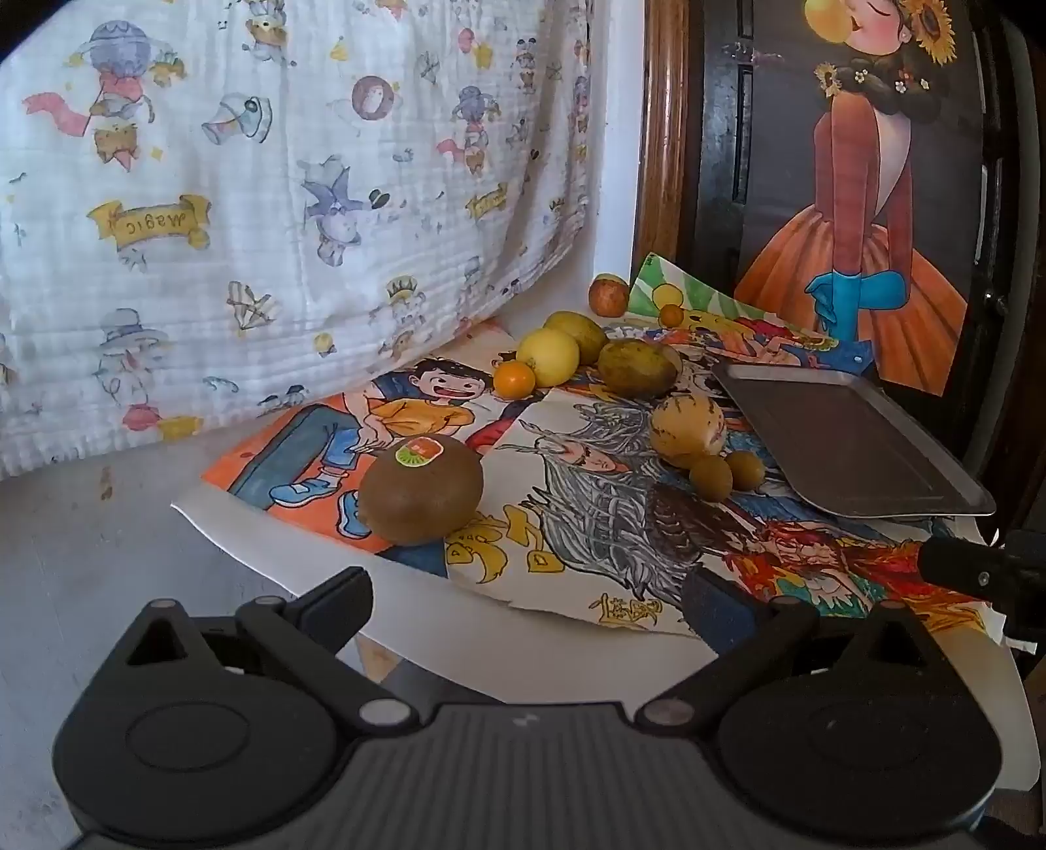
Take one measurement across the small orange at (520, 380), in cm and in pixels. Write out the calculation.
Actual span ≈ 3.6 cm
Opposite edges: (493, 380), (536, 380)
Span in pixels = 536 − 493 = 43 px
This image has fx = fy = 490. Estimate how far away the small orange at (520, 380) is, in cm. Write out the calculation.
Distance = focal length × actual span ÷ span in pixels = 490 × 3.6 ÷ 43 = 41.0 cm
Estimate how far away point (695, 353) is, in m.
0.573
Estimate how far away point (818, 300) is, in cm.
88.5
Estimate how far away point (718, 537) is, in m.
0.248
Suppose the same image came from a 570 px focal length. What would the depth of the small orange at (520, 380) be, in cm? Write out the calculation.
Distance = focal length × actual span ÷ span in pixels = 570 × 3.6 ÷ 43 = 47.7 cm
